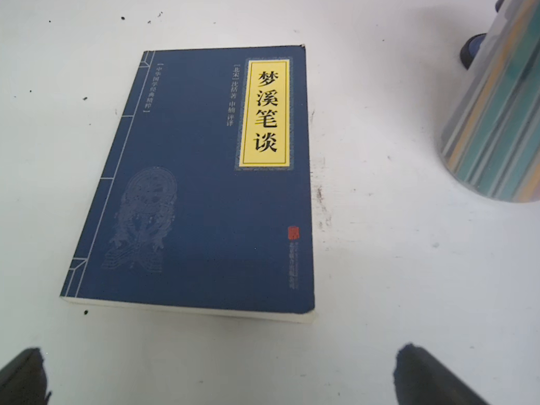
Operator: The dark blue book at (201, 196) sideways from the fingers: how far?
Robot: 1.7 cm to the left.
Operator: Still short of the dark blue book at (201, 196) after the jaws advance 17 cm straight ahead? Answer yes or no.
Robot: No.
